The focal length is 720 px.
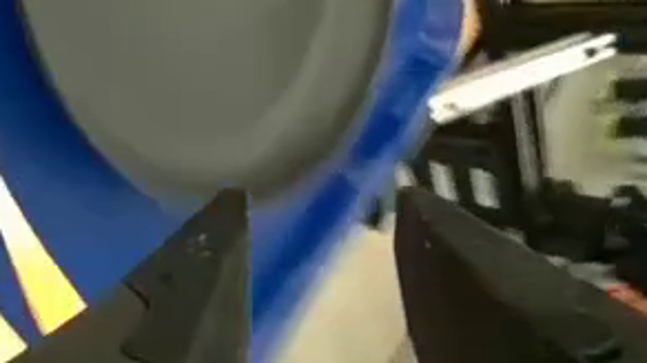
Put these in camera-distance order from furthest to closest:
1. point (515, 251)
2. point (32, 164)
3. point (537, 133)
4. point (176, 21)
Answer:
point (537, 133) > point (176, 21) > point (32, 164) > point (515, 251)

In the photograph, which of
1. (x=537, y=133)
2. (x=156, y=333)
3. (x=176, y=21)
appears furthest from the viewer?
(x=537, y=133)

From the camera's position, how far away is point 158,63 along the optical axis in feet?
1.005

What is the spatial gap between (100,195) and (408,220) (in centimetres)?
22.2

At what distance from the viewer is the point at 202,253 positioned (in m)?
0.082

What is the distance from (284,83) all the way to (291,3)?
0.042 m

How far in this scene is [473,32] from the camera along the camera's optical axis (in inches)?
23.72

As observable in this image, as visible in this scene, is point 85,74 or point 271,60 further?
point 271,60

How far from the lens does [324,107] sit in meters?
0.378

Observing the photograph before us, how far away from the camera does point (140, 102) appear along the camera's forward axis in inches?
11.82

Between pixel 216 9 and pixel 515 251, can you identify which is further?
pixel 216 9

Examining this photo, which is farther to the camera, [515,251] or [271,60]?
[271,60]

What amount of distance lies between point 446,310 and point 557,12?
1.802 ft

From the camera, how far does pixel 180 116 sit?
1.043 ft

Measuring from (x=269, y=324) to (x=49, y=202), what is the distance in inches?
5.71

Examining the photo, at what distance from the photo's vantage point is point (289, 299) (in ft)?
1.278

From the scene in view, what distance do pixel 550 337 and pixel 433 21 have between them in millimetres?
467

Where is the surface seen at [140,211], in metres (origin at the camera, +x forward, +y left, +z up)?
(0.316, 0.082, -0.013)

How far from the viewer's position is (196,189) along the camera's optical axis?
0.306 meters

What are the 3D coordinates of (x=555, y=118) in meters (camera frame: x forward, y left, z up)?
(0.735, -0.229, 0.065)

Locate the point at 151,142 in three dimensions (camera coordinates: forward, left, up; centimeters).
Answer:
(30.4, 7.4, 1.7)

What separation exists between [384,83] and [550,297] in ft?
1.348

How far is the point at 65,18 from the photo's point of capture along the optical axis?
258 mm
